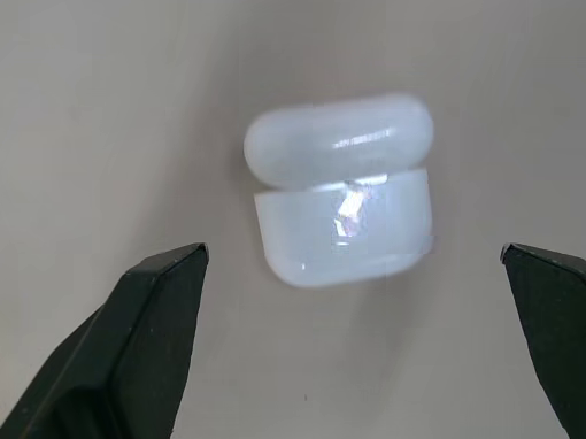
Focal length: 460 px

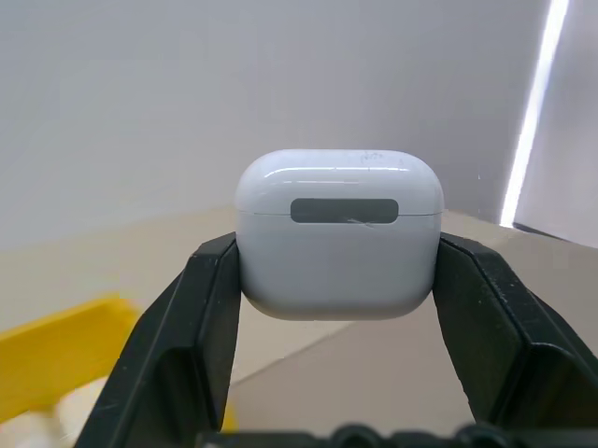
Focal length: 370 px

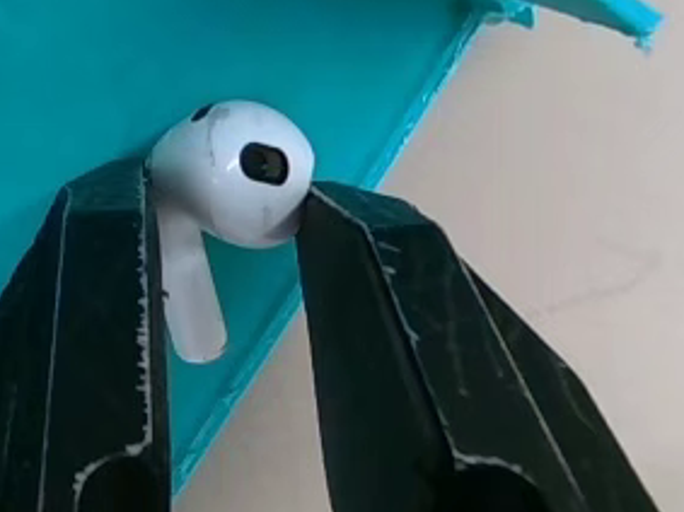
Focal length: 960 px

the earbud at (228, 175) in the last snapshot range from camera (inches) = 3.9
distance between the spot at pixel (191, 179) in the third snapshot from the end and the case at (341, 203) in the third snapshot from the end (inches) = 1.9
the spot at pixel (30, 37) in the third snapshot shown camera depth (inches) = 4.2
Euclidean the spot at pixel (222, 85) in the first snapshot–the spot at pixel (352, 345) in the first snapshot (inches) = 3.5
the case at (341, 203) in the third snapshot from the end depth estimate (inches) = 4.8
